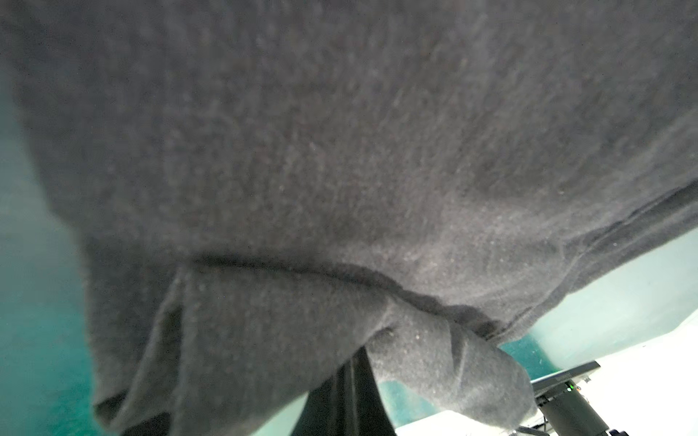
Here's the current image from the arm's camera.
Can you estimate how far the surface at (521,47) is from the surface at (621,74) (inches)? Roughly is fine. 1
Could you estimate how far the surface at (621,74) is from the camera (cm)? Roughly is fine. 6
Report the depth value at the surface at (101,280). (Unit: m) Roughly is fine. 0.06
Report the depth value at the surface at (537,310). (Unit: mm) 139
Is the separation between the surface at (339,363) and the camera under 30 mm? no
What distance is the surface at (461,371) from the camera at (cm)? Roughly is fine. 12
